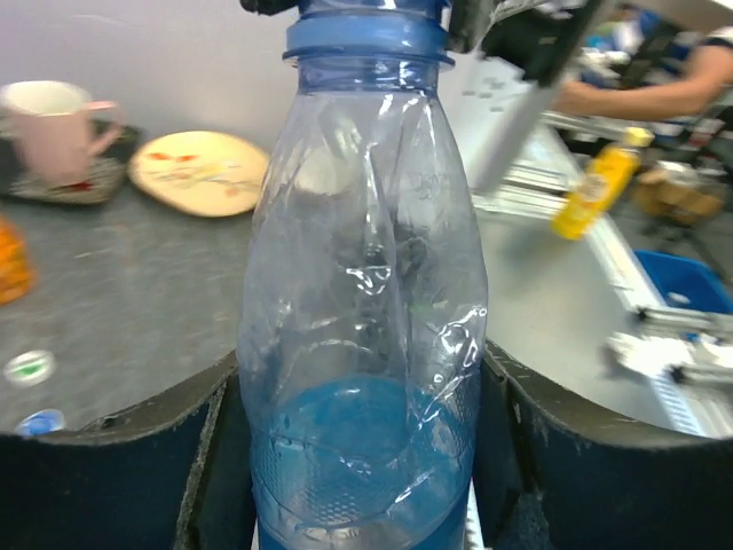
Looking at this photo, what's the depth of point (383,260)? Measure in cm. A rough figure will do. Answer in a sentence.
That's 9 centimetres.

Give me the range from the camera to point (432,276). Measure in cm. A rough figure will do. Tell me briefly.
Looks like 9 centimetres.

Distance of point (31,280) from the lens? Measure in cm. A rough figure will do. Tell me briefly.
Approximately 49 centimetres.

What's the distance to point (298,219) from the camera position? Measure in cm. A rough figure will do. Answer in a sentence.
I'd say 9 centimetres.

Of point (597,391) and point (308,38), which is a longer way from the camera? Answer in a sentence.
Point (597,391) is further away.

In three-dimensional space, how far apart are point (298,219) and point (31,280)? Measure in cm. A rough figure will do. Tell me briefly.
About 54 centimetres apart.

